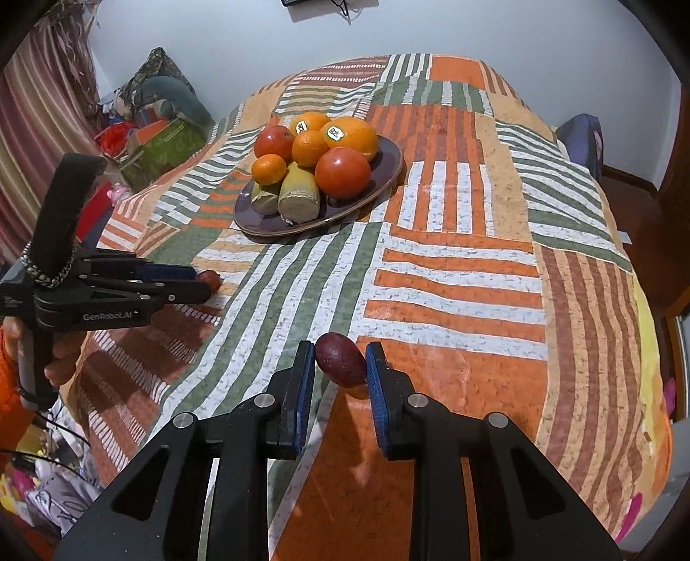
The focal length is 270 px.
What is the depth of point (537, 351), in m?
0.118
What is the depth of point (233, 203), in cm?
30.9
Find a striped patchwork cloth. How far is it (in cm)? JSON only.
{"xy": [492, 277], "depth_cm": 15.7}
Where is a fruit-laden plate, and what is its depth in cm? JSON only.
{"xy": [387, 166], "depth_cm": 24.2}
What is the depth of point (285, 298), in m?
0.185
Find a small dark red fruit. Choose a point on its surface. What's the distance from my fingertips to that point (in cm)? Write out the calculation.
Where the fingertips would meet: at (339, 359), depth: about 12.9 cm
Small dark red fruit: at (341, 361), depth: about 11.1 cm
Ahead = object depth - fingertip depth = 11.1 - 12.9 = -1.8 cm
Right of the fingertips: about 0.1 cm
Down from the fingertips: about -0.4 cm
Straight-line distance = sqrt(ahead^2 + right^2 + down^2) = sqrt((-1.8)^2 + 0.1^2 + (-0.4)^2) = 1.8 cm
